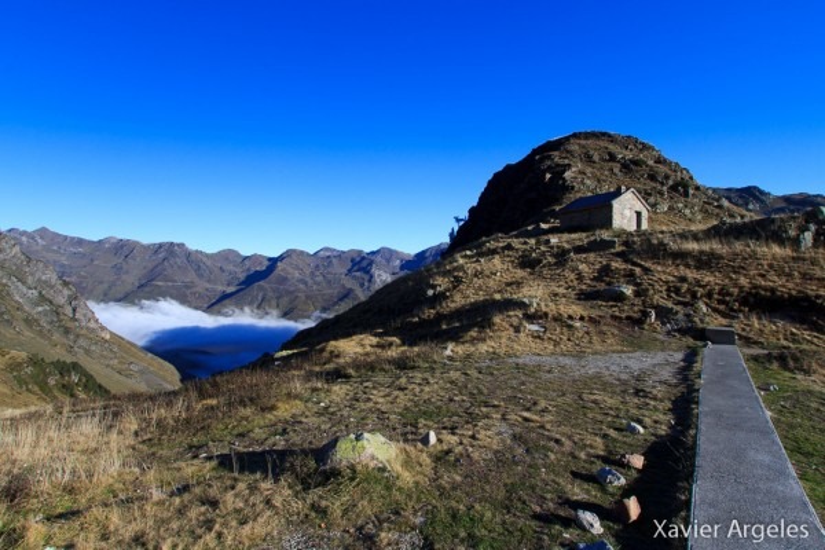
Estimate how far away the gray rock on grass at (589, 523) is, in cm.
580.7
